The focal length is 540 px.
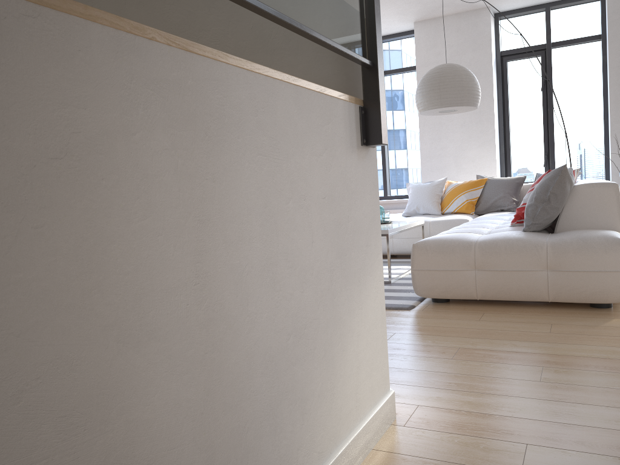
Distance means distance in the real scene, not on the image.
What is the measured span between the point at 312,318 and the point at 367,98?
72 centimetres

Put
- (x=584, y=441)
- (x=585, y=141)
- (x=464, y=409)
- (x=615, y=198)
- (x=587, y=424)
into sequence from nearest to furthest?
(x=584, y=441), (x=587, y=424), (x=464, y=409), (x=615, y=198), (x=585, y=141)

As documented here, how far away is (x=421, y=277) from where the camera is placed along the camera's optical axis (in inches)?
137

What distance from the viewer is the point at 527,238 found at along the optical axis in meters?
3.26

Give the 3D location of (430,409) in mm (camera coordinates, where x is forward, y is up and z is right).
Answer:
(1872, -618, 421)

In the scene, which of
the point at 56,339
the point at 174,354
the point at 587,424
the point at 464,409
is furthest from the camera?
the point at 464,409

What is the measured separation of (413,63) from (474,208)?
9.44 ft

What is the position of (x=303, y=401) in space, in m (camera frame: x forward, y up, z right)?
(1.26, -0.40, -0.02)

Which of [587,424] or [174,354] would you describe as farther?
[587,424]

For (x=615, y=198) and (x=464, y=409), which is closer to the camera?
(x=464, y=409)

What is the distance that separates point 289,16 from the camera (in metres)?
1.18

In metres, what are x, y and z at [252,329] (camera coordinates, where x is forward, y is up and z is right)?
(1.08, -0.19, -0.11)

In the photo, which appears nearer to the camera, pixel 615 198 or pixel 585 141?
pixel 615 198

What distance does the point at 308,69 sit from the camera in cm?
167

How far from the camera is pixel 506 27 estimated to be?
7217 millimetres

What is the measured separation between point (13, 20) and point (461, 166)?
7.02 m

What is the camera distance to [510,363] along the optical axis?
2.29 metres

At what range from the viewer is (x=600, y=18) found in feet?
21.9

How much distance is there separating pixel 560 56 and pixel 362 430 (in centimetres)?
686

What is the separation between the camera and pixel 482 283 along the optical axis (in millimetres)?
3327

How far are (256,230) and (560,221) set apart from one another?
9.96 feet

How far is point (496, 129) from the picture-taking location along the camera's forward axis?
705 cm

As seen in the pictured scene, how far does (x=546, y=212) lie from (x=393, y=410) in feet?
7.18
